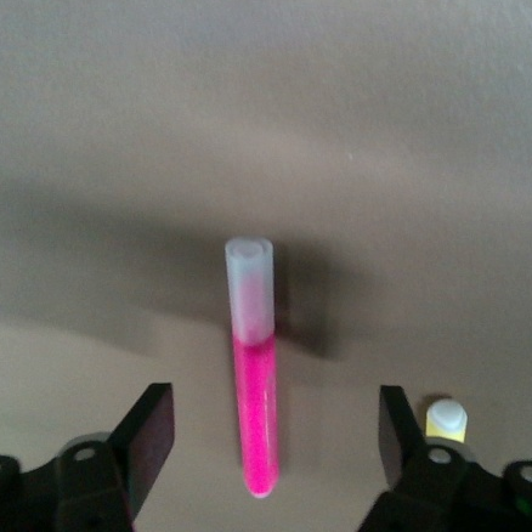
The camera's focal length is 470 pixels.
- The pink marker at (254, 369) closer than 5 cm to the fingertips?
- yep
